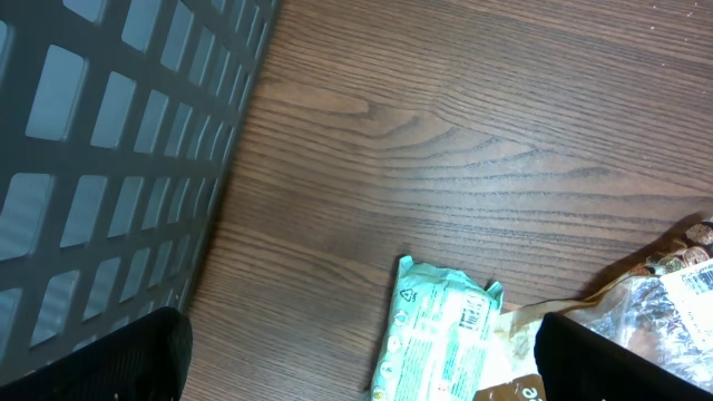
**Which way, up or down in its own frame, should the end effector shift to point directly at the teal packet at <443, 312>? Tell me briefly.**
It's down.

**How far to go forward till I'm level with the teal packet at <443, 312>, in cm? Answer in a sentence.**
Along where the gripper points, the separation between its tips and the teal packet at <443, 312> is 12.6 cm.

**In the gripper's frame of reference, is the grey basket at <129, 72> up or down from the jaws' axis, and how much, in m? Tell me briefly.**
Move the gripper 0.057 m up.

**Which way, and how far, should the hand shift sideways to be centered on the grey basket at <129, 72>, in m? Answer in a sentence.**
Compared with the fingertips, the grey basket at <129, 72> sits off to the side by 0.082 m to the left.

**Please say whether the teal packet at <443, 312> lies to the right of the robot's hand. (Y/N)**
Y

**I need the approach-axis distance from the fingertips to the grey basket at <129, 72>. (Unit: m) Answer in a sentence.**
Projected onto the approach axis, the distance from the fingertips to the grey basket at <129, 72> comes to 0.067 m.

